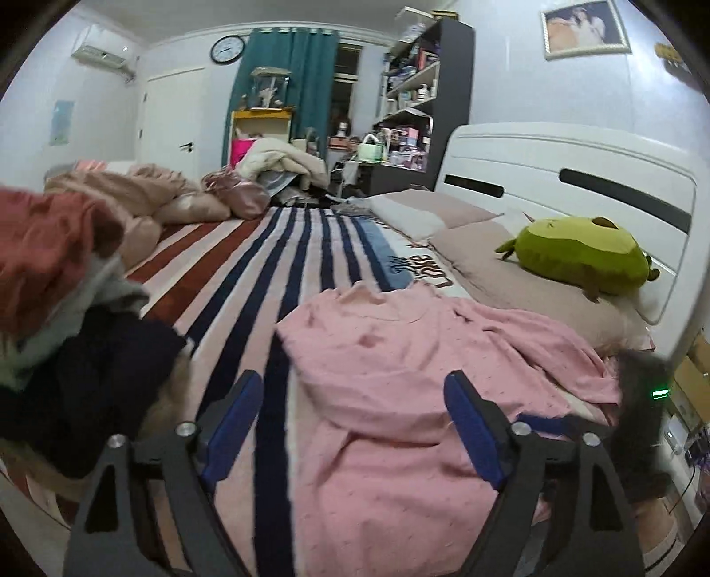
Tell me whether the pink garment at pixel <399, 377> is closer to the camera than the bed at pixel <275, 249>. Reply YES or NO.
YES
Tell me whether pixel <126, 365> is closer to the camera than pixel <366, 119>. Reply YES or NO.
YES
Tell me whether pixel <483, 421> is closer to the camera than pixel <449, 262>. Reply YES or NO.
YES
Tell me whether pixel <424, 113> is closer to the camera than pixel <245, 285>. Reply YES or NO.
NO
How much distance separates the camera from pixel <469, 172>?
121.2 cm
